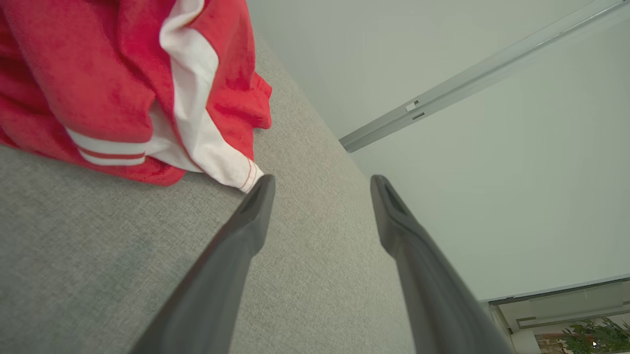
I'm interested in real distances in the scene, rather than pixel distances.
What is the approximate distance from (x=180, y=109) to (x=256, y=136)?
12.2 cm

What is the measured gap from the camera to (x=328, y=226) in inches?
11.02

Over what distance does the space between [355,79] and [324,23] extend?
155 mm

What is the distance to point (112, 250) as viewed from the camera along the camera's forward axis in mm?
123

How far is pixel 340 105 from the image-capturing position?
2.284ft

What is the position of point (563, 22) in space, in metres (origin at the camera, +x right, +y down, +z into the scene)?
(0.494, -0.295, 0.442)

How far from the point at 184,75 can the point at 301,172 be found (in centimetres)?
17.8

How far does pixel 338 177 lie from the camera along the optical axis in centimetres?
35.4

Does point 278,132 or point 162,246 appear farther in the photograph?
point 278,132

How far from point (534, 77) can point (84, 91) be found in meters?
0.774

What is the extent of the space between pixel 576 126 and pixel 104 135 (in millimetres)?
892

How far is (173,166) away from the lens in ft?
0.489

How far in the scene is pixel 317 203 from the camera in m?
0.282

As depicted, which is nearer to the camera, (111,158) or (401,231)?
(401,231)

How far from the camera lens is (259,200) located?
9.2 centimetres

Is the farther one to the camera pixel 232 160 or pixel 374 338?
pixel 374 338

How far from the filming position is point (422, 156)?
0.740 m

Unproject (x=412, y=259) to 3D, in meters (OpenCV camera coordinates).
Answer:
(0.030, 0.027, 0.072)

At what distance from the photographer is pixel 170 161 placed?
144 mm

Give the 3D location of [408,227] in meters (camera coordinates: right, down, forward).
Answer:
(0.031, 0.019, 0.080)

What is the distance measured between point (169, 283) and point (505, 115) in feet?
2.532

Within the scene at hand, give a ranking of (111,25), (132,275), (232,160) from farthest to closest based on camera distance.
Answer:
(232,160), (132,275), (111,25)

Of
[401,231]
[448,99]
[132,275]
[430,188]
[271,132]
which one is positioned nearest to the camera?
[401,231]
